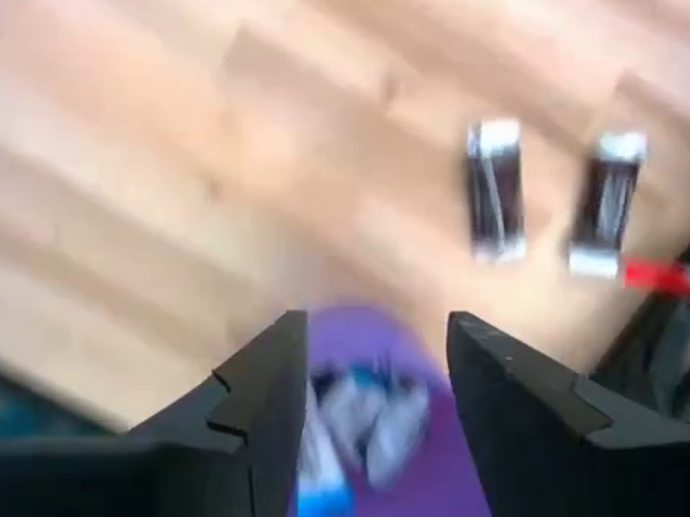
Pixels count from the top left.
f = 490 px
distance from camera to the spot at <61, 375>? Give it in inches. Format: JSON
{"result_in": 13.2}

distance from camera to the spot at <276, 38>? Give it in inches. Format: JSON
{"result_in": 11.1}

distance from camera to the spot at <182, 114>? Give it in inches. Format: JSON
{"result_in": 11.5}

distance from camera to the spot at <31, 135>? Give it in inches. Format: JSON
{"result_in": 11.7}

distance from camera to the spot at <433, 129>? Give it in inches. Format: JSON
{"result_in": 11.5}

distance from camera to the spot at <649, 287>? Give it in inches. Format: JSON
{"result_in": 12.2}

